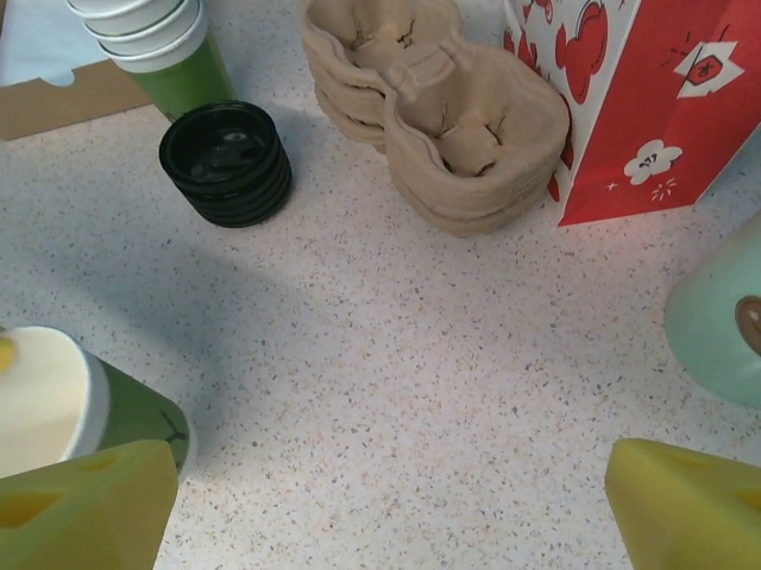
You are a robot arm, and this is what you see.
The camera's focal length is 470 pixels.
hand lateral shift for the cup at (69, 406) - 137 mm left
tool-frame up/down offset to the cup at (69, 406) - 62 mm down
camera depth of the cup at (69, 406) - 200 mm
